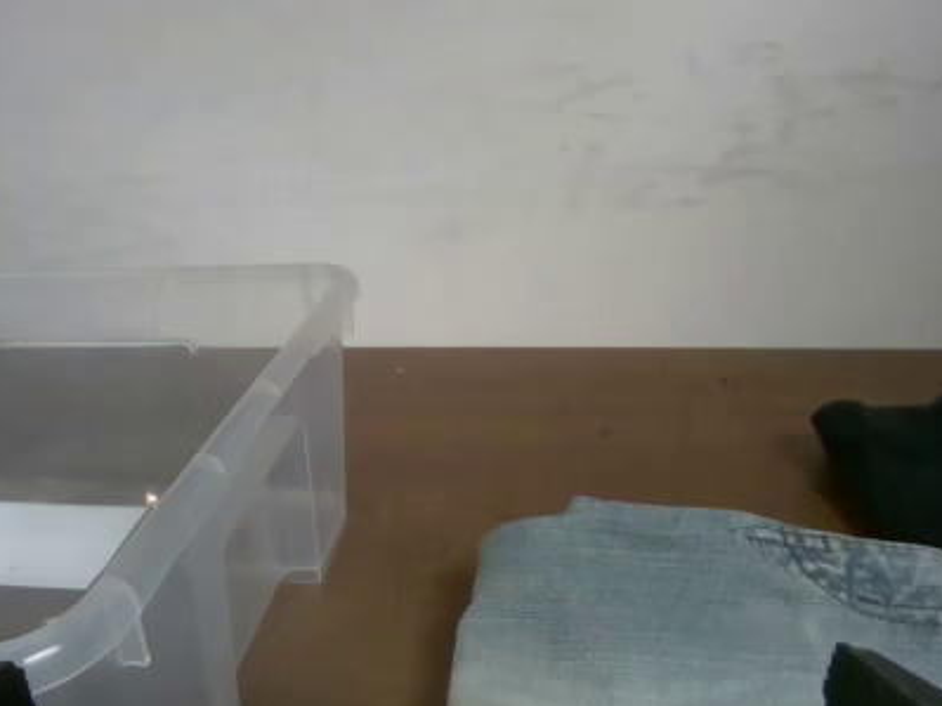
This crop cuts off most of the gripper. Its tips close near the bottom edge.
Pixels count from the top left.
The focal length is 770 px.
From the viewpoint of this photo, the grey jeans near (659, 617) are 273 millimetres away.
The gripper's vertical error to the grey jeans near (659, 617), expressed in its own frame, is 106 millimetres down.
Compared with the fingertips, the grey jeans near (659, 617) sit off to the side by 92 millimetres right.
